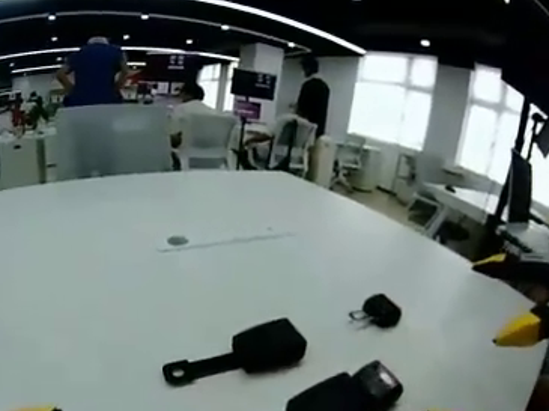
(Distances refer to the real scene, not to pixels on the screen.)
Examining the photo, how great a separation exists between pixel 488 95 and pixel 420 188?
8.610 ft

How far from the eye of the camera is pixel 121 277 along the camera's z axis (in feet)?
1.409

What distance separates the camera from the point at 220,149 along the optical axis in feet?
8.759

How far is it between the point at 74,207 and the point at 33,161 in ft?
8.210

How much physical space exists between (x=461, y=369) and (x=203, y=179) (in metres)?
0.915

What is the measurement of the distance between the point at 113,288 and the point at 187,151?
2.300m

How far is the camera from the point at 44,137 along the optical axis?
7.941 ft

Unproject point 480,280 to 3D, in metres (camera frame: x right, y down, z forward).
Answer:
(0.503, 0.154, 0.639)

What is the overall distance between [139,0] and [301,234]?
5.159m

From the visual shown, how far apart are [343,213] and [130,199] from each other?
23.61 inches

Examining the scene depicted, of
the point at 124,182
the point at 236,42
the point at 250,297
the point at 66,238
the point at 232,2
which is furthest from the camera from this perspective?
the point at 236,42

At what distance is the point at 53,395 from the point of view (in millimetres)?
210

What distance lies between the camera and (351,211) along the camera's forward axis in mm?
950

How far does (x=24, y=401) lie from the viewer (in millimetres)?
189

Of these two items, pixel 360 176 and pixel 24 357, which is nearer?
pixel 24 357

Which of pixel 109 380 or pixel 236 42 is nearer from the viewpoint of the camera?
pixel 109 380

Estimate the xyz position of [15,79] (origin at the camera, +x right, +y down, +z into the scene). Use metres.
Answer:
(-5.211, -3.013, 4.692)

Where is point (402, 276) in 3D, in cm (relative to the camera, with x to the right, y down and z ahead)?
(25.7, 13.1, 58.8)

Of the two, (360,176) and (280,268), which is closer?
(280,268)

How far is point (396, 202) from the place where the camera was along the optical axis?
165.11 inches

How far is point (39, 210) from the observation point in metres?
0.636

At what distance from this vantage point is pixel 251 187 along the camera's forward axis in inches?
40.74

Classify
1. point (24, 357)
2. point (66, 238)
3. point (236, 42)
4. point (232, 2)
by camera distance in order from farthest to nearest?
point (236, 42) → point (232, 2) → point (66, 238) → point (24, 357)
